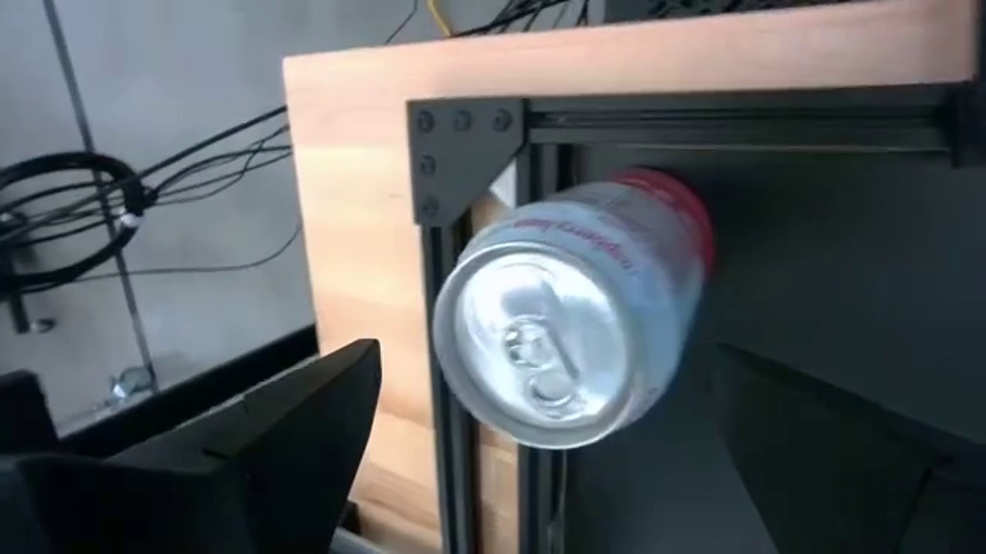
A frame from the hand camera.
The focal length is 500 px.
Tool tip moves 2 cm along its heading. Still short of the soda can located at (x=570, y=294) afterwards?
No
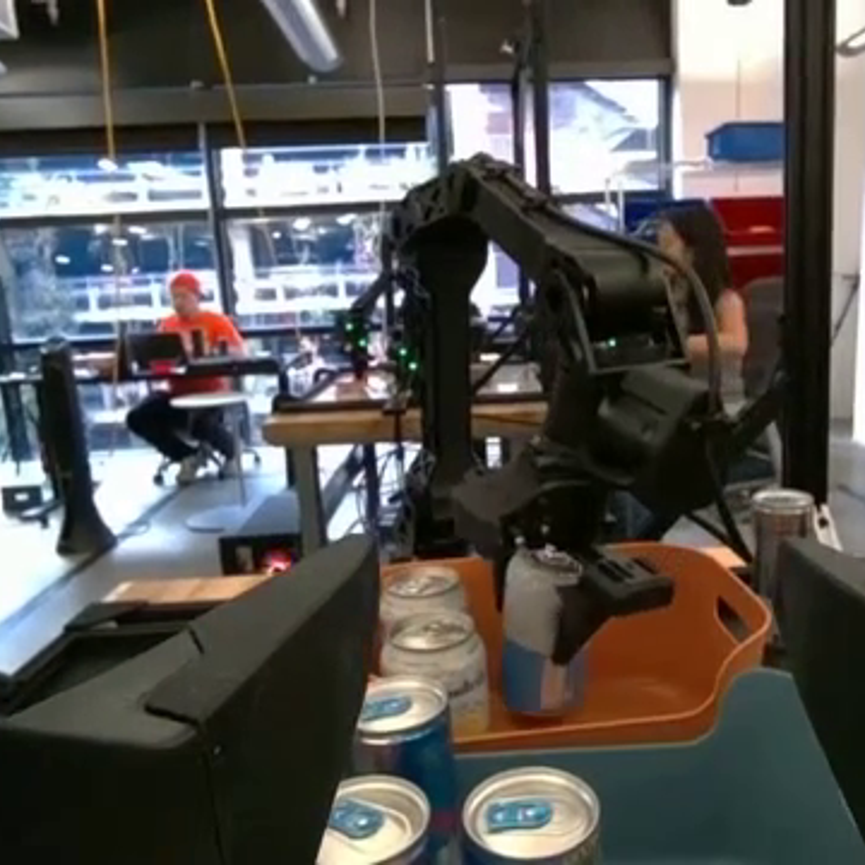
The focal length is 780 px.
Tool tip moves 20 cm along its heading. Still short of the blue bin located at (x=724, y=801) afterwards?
Yes
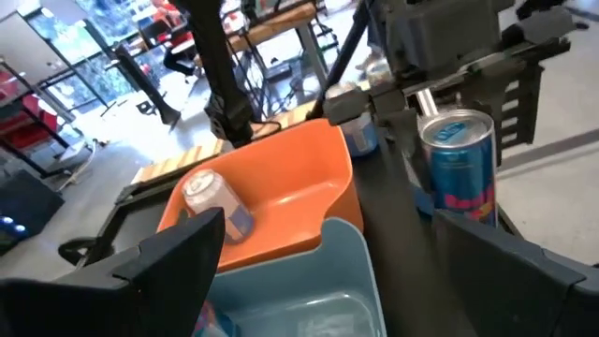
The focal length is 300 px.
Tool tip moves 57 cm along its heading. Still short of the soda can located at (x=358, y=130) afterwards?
No
